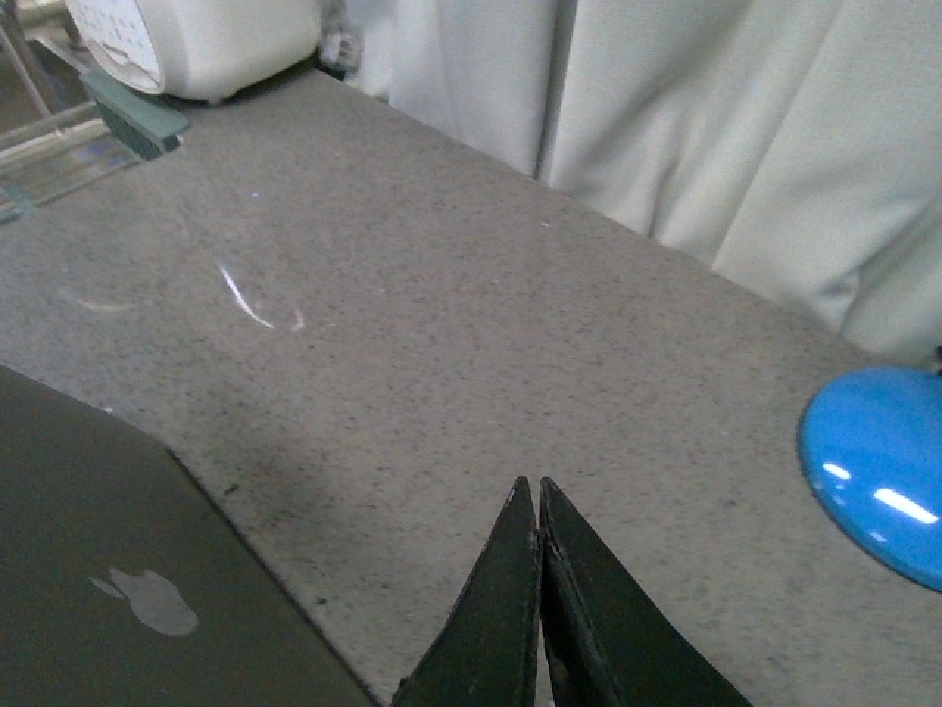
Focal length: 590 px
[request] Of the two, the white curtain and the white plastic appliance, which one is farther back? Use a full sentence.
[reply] Of the white curtain and the white plastic appliance, the more remote from the camera is the white plastic appliance.
